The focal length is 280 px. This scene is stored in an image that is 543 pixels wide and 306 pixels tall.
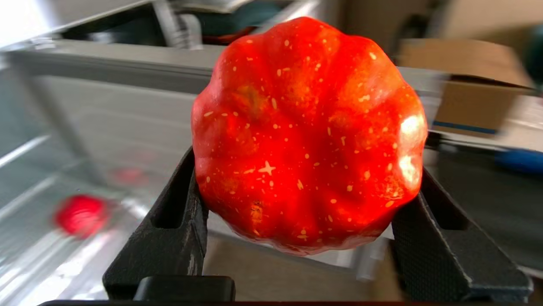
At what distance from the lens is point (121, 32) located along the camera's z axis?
66.6cm

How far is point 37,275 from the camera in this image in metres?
0.57

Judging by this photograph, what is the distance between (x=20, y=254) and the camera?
555 mm

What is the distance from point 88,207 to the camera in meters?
0.52

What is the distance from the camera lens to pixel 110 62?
353 millimetres

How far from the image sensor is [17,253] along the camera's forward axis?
554mm
